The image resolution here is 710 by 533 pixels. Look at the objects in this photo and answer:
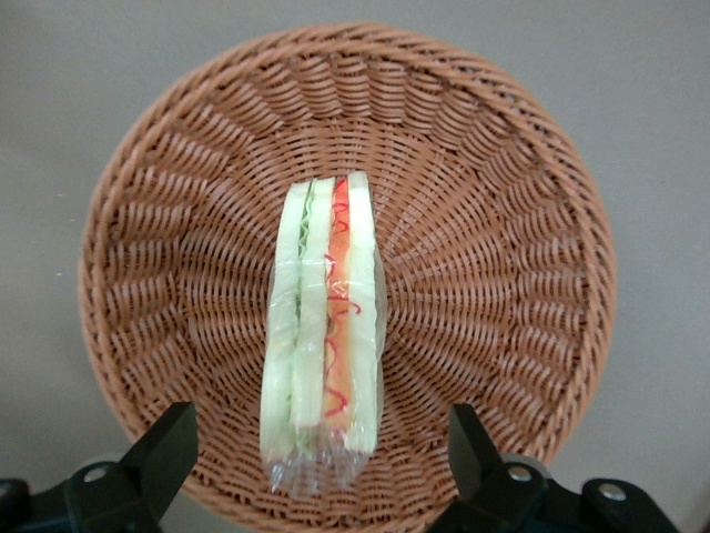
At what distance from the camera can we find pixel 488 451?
0.381ft

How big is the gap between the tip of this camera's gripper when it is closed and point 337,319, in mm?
37

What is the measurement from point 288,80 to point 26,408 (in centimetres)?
29.3

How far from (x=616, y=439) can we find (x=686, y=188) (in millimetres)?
178

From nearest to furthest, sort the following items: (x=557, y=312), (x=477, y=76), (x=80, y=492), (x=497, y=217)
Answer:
(x=80, y=492) < (x=477, y=76) < (x=557, y=312) < (x=497, y=217)

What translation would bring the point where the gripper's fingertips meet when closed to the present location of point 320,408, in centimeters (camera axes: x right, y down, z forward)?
(-0.3, 0.1, 0.6)

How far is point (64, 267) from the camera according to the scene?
11.42 inches

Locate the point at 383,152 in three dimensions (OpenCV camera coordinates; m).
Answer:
(0.015, -0.073, 0.263)

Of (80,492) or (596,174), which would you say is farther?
(596,174)

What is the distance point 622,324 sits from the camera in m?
0.292

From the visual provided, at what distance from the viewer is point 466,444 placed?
12.3cm

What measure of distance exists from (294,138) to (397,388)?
17.2 cm

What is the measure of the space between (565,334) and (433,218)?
4.01 inches

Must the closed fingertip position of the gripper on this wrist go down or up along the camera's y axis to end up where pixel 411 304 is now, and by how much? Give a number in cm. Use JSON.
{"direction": "up", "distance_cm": 3.2}

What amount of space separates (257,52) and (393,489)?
26.5 centimetres

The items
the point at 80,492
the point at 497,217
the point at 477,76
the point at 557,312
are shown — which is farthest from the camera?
the point at 497,217

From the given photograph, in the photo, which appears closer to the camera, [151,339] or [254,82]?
[254,82]

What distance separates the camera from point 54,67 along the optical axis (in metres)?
0.270

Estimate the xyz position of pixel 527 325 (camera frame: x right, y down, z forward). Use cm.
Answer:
(10.5, 3.3, 26.7)

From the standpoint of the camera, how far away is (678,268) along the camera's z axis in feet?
0.937

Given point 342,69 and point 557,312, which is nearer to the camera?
point 342,69

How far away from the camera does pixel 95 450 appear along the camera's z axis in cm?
31.0

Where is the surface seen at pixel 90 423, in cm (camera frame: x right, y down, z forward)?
(-19.2, 10.9, 30.7)

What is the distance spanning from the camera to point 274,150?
264mm

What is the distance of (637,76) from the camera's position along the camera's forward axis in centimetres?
26.7

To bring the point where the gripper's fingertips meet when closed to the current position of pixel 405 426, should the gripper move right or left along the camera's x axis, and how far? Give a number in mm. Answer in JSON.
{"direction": "right", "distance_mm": 44}

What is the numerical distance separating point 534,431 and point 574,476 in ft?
0.333
